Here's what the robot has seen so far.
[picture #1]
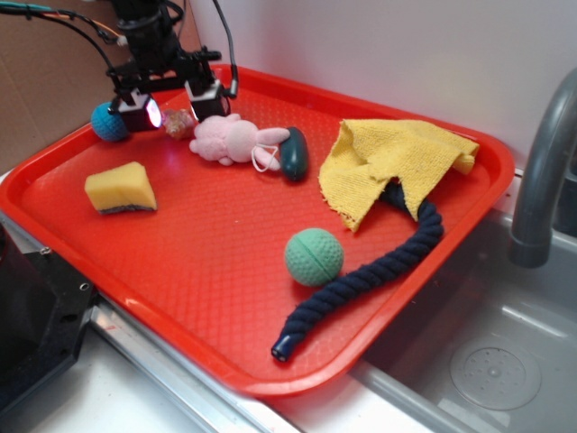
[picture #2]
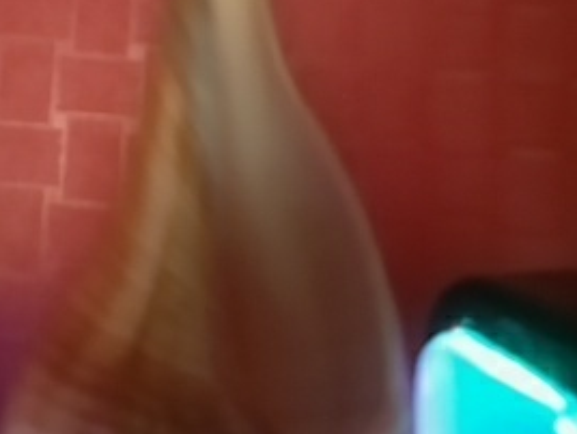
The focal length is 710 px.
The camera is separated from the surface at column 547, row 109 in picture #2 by 3.3 inches.
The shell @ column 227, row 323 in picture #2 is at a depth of 3.1 inches.
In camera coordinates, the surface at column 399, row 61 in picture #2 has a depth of 3.2 inches.
